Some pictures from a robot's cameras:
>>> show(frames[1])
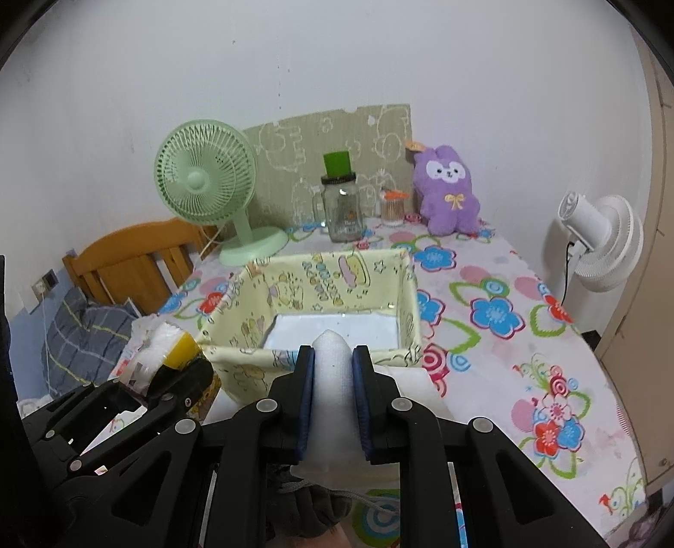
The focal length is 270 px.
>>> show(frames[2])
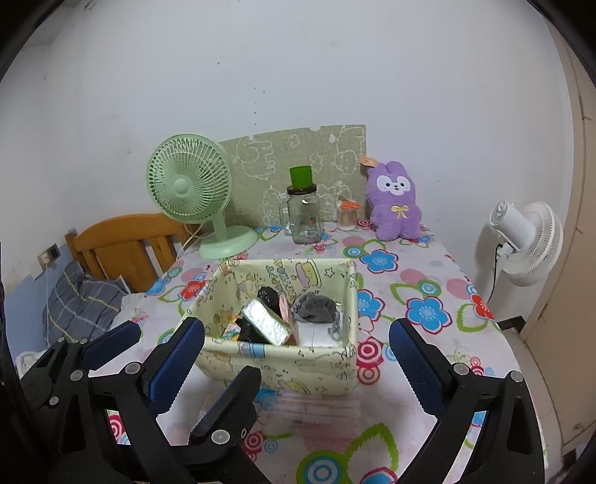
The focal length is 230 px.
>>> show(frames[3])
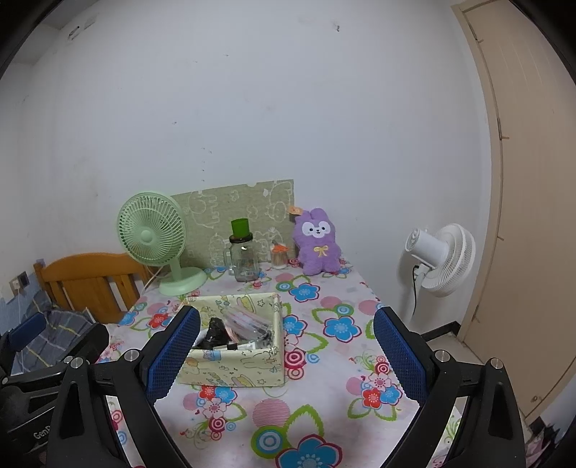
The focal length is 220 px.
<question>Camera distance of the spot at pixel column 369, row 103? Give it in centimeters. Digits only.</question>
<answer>64.5</answer>
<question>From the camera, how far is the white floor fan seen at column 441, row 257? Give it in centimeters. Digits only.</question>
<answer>65.9</answer>
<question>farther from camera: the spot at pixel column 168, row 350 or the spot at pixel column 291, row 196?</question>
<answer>spot at pixel column 291, row 196</answer>
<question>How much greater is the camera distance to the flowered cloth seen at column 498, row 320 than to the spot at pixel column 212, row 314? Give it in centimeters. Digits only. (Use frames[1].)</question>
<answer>5.7</answer>
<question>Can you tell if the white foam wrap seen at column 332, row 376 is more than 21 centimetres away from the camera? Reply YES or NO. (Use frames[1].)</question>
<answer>NO</answer>
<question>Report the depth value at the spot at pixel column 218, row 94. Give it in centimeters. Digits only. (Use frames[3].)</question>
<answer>59.0</answer>
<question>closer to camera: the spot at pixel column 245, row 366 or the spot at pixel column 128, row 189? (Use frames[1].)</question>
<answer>spot at pixel column 245, row 366</answer>
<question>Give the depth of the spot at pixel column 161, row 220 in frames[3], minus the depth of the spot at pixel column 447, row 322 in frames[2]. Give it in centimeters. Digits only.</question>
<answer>21.4</answer>
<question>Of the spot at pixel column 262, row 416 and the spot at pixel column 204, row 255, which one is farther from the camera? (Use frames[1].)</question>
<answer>spot at pixel column 204, row 255</answer>
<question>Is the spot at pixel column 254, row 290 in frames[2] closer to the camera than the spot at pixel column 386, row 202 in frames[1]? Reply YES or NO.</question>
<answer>YES</answer>
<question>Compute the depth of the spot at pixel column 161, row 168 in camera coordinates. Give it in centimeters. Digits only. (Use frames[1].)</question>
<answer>40.0</answer>
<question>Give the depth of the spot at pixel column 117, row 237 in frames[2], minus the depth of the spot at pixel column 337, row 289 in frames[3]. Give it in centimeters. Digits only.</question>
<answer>17.3</answer>
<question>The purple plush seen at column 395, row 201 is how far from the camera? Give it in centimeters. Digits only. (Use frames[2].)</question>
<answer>51.1</answer>
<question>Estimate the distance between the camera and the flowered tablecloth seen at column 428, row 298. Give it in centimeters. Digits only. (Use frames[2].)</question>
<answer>34.4</answer>
